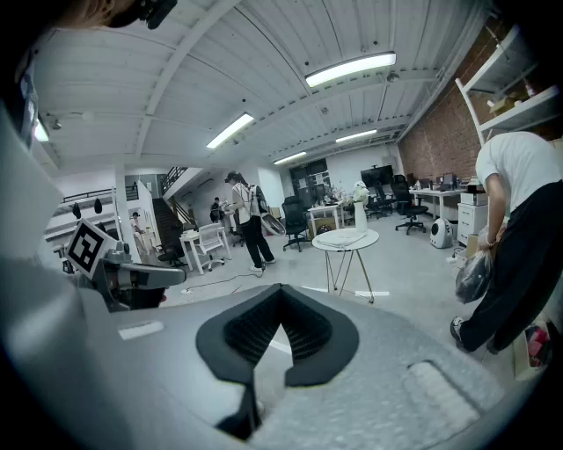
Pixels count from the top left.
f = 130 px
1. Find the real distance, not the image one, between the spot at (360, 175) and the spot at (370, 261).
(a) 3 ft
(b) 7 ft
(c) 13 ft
c
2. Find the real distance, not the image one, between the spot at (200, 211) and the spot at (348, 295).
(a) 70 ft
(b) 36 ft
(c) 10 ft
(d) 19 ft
d
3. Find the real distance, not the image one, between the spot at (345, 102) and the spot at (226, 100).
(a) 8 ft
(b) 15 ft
a
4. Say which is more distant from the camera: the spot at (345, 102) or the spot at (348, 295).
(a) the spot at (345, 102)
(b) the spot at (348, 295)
a
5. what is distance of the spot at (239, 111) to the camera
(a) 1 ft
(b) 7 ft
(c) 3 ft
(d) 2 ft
b
